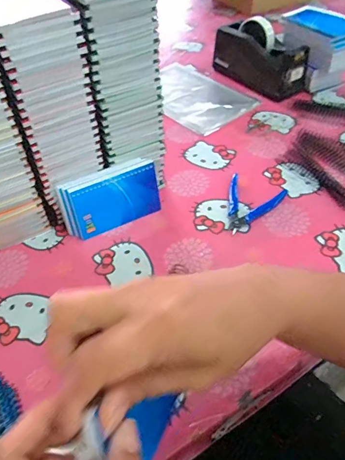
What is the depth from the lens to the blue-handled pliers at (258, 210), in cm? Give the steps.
Opposite edges: (233, 174), (233, 233)
True size parallel to the image plane ≈ 9.0 cm
Apparent size = 233 - 174 = 59 px
Focal length ≈ 370 px
Depth = focal length * true size / apparent size = 370 * 9.0 / 59 = 56.4 cm
